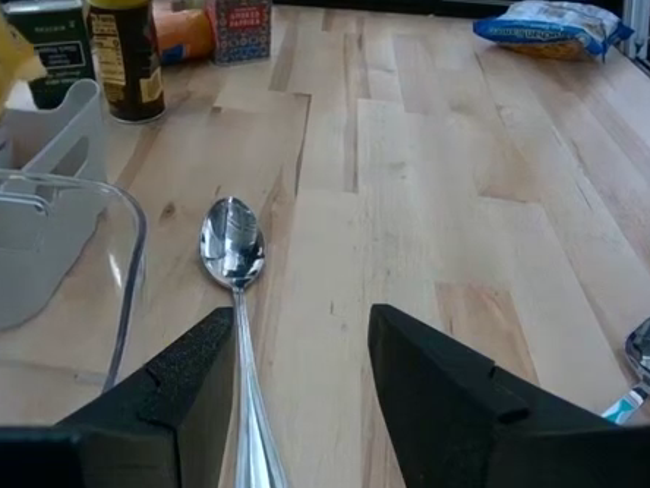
Gripper needs to face the dark jar. What's the shift across and up/down? (Unit: mm) Use a full sentence. Answer: Before approaching the dark jar, the arm must first move 118 mm to the left and 70 mm up.
side-to-side offset of the spoon from fingertips
(Unit: mm) Use a full sentence. Answer: For the fingers to line up with the spoon, the hand should shift 26 mm to the left.
What's the approach-axis offset to the dark jar from the fingertips? (Unit: mm) Use a full sentence. Answer: Depth-wise, along the approach, the dark jar lies in front of the fingers by 302 mm.
how much further forward from the gripper tips to the spoon
(Unit: mm) Use a full sentence. Answer: Along the tool axis, the spoon sits beyond the tool tip by 155 mm.
